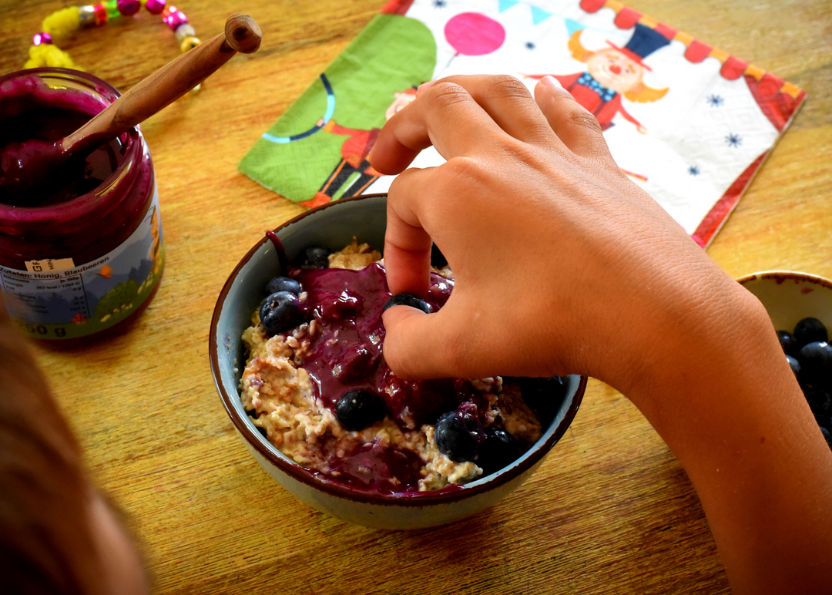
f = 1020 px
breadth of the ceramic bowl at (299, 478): 11.1 cm.
